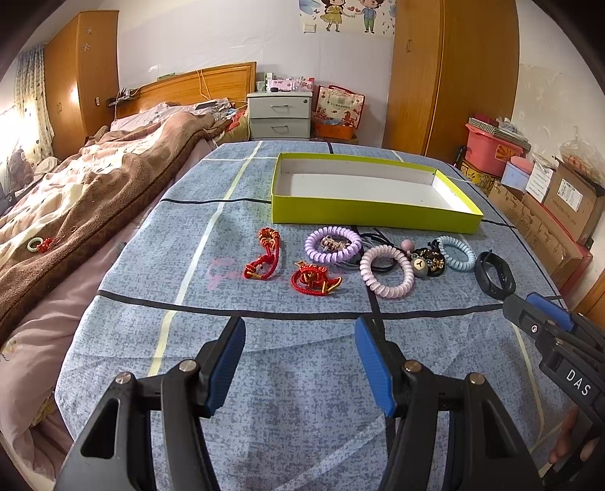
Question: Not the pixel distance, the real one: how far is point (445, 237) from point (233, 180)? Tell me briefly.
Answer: Somewhere around 300 mm.

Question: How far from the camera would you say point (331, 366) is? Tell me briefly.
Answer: 135 mm or so.

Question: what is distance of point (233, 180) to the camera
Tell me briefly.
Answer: Around 326 mm.

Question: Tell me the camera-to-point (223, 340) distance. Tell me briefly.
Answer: I'd say 91 mm.

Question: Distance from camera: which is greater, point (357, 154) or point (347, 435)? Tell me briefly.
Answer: My answer is point (357, 154).

